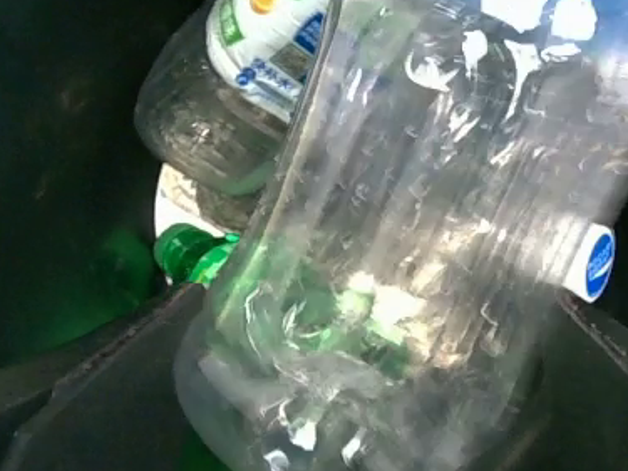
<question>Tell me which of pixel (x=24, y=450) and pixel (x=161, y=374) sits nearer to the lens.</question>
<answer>Pixel (x=24, y=450)</answer>
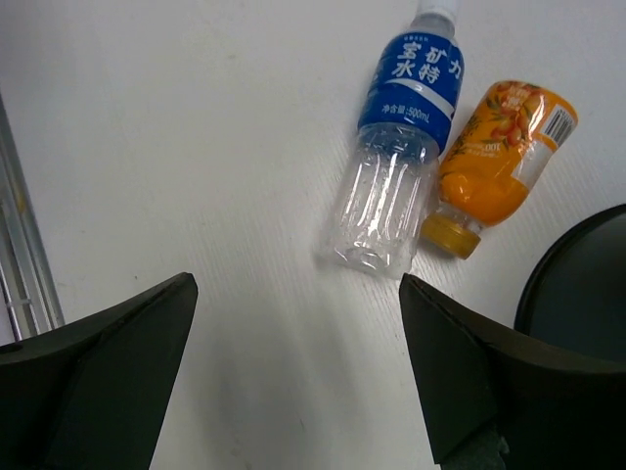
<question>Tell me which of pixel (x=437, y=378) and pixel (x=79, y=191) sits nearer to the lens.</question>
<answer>Pixel (x=437, y=378)</answer>
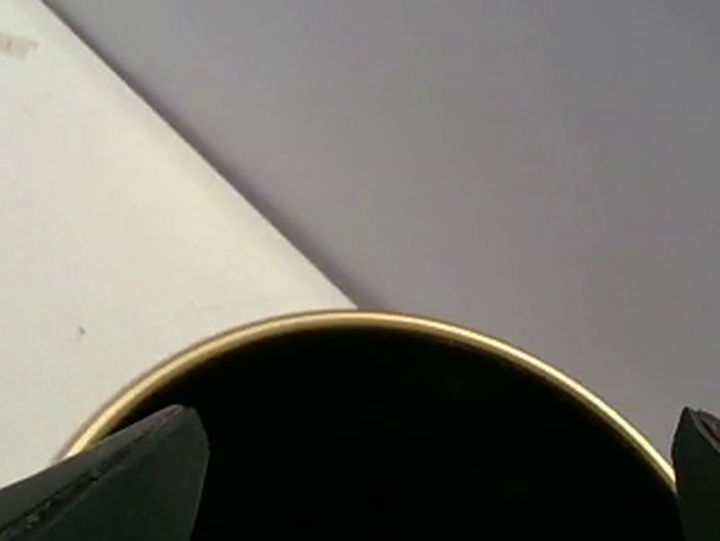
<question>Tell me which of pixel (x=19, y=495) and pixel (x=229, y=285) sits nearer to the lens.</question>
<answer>Pixel (x=19, y=495)</answer>
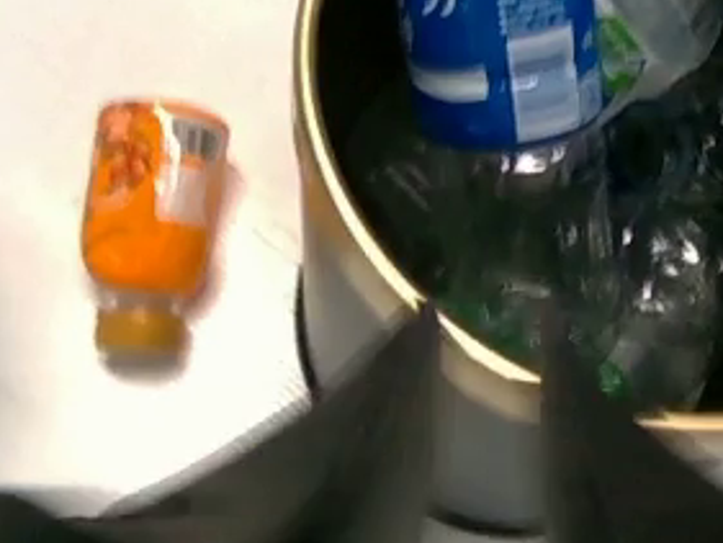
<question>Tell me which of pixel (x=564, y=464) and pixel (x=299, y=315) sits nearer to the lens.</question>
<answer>Pixel (x=564, y=464)</answer>
